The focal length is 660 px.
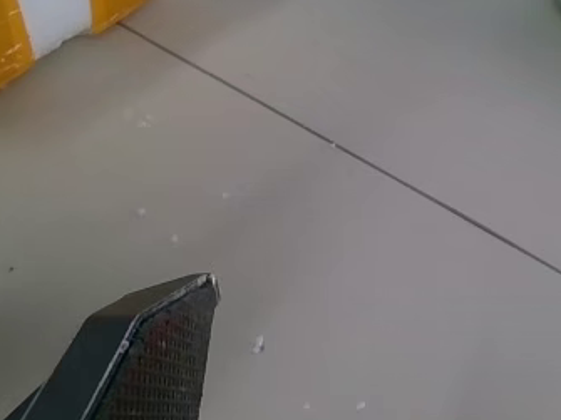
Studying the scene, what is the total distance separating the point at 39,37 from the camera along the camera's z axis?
29.4cm

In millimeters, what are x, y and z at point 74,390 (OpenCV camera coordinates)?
(-20, 18, 66)

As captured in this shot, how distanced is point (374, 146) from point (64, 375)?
10.58 inches

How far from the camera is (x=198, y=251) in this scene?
0.881 ft

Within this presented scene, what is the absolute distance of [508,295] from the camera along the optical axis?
27.3cm

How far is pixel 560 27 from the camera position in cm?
42.2

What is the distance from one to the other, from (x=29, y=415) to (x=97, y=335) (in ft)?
0.040

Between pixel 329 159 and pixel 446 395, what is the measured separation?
0.415 ft

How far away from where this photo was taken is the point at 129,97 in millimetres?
326

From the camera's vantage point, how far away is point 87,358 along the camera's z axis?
0.070 meters

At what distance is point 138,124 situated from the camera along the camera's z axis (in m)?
0.316

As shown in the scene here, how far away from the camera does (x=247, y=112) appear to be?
32.8 cm

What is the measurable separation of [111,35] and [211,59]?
2.01 inches

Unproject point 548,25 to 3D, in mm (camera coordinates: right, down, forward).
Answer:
(174, -120, 421)

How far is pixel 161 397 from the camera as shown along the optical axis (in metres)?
0.078

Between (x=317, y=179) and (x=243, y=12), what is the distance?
127 millimetres

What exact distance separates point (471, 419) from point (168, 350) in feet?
0.588

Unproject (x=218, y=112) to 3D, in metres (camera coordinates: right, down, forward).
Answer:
(-0.029, -0.046, 0.326)
